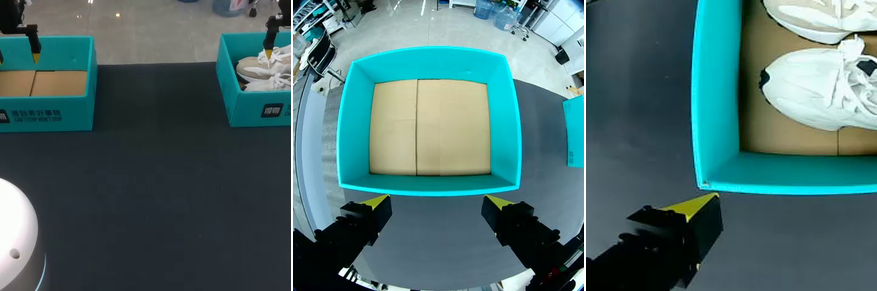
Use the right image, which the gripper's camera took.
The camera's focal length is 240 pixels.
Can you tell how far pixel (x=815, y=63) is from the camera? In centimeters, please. about 24.3 centimeters
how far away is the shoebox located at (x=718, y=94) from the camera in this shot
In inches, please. about 10.5 inches
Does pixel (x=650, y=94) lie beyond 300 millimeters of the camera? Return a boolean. true
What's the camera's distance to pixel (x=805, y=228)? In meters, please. about 0.351 meters
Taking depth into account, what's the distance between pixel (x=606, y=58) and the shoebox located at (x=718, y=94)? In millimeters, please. about 330 millimeters
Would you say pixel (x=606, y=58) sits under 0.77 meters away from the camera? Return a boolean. true
